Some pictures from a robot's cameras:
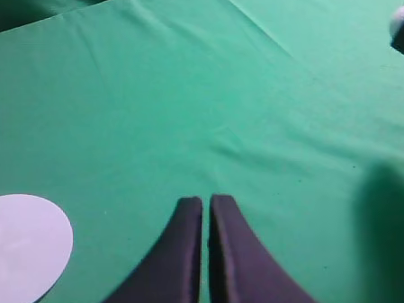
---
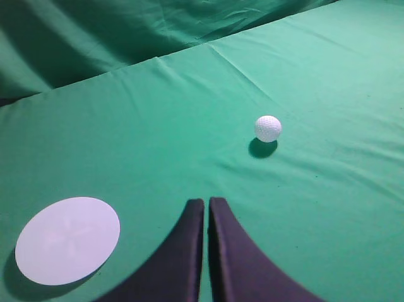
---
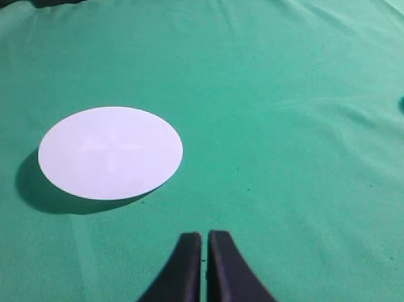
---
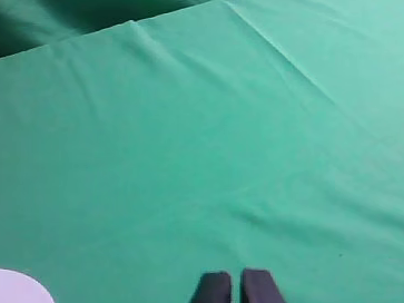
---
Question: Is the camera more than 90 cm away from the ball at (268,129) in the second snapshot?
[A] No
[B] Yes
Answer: A

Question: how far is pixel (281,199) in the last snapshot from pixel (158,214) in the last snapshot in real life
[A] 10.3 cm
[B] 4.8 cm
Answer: A

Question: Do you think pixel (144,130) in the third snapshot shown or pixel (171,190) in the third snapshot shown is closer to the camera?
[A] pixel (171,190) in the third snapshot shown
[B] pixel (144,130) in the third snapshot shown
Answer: A

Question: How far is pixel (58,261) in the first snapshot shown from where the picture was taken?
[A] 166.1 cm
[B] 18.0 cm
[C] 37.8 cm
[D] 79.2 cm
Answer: C

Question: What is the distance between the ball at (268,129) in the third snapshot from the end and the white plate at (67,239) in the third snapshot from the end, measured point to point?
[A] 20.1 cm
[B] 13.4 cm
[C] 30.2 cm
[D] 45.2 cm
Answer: C

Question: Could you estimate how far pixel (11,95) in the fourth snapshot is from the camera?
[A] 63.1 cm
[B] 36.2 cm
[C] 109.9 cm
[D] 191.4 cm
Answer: A

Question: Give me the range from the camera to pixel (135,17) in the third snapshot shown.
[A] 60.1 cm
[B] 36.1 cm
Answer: A

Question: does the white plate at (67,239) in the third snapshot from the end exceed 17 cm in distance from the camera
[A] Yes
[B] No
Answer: A

